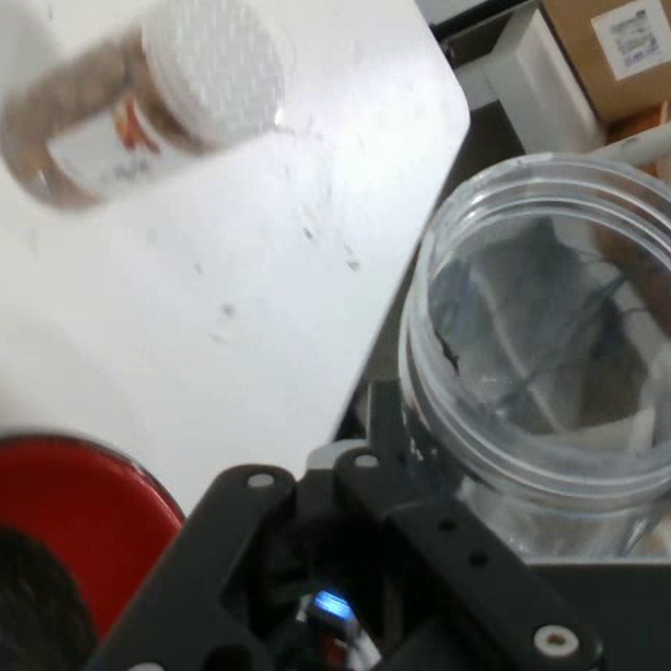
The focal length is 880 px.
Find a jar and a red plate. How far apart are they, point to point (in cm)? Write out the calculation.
Jar: pixel (188, 83), depth ≈ 34.0 cm
Red plate: pixel (67, 492), depth ≈ 34.9 cm
Offset across the image ≈ 16.6 cm
Depth offset = 34.9 - 34.0 = 0.9 cm
Distance = √(offset across the image² + depth offset²) = √(16.6² + 0.9²) = 16.6 cm
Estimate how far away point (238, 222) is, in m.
0.518
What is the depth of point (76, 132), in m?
0.374
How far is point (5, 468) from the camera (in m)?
0.319
